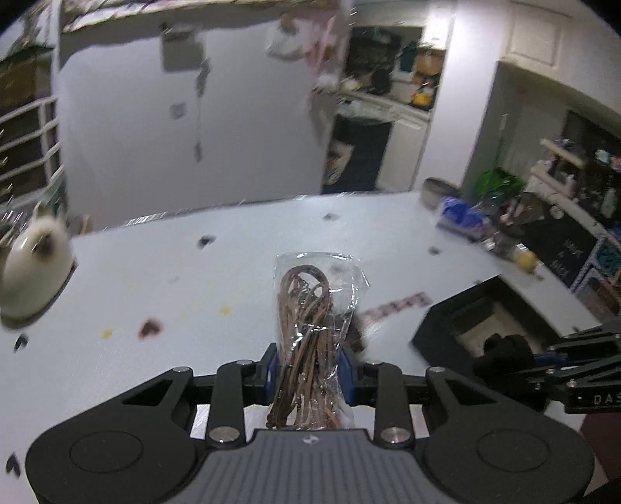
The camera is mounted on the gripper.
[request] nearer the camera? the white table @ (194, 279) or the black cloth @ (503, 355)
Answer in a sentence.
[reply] Between the white table @ (194, 279) and the black cloth @ (503, 355), the lens is nearest to the black cloth.
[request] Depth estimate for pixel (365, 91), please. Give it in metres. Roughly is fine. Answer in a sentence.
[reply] The distance from the camera to pixel (365, 91) is 2.44 metres.
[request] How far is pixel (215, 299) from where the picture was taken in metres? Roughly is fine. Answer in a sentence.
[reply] From the viewpoint of this photo, pixel (215, 299) is 0.38 metres away.
